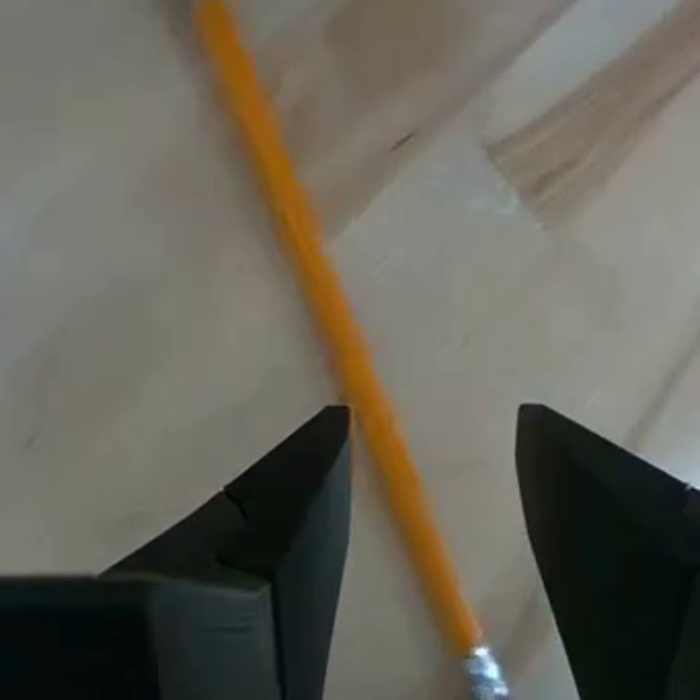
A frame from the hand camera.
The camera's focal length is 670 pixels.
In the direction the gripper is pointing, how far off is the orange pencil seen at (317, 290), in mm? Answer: 52 mm
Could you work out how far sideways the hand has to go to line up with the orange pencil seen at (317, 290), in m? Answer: left: 0.026 m
